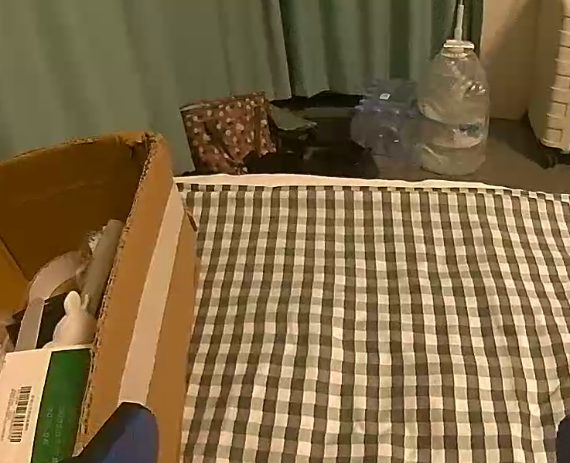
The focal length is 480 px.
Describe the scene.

A checked cloth covers a flat surface, with an open box of assorted items at the left. Behind it, a large clear bottle and a patterned bag sit on the floor near green curtains. Part of a pale, ridged object on wheels shows at the upper right.

Depth reading at the point at (459, 384)? Roughly is fine.

approx. 0.30 metres

I want to know how far the checked cloth at (437, 332) is from the camera. Roughly is fine.

approx. 0.34 metres

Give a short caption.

Open box beside a checked cloth

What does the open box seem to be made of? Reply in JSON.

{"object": "open box", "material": "cardboard"}

Which one is less deep in the scene, the point at (11, 188) or the point at (36, 119)?

the point at (11, 188)

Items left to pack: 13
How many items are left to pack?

13 items

